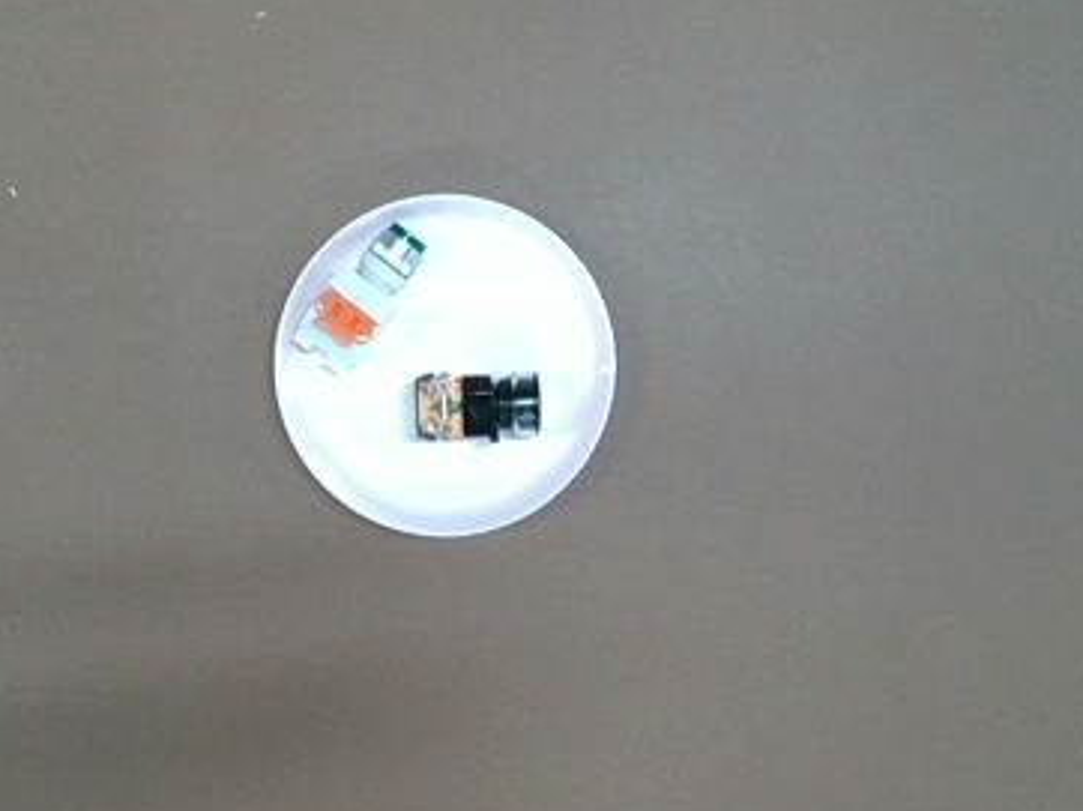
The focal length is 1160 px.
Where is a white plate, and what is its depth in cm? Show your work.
Pixel: (504, 300)
Edge pixels: (325, 246), (564, 485)
Apparent size = √((564 - 325)² + (485 - 246)²) = 338 px
Physical size ≈ 18.2 cm
Distance from the camera = focal length · physical size / apparent size = 1160 · 18.2 / 338 = 62.5 cm
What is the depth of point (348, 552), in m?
0.65
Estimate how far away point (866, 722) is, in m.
0.66
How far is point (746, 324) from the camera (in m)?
0.64
